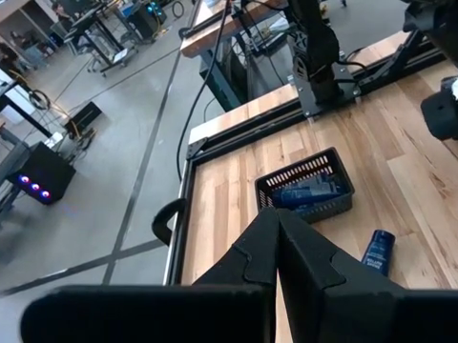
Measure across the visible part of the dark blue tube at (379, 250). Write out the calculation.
Real size ~ 2.9 cm
Edge pixels: (369, 246), (390, 255)
Apparent size = sqrt((390 - 369)**2 + (255 - 246)**2) = 23 px
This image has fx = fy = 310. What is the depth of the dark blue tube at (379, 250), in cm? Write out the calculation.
Depth = focal length * real size / apparent size = 310 * 2.9 / 23 = 39.1 cm
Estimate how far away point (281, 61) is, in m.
2.69
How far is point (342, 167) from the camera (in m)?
0.50
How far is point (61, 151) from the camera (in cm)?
422.0
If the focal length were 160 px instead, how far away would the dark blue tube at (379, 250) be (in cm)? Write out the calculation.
Depth = focal length * real size / apparent size = 160 * 2.9 / 23 = 20.2 cm
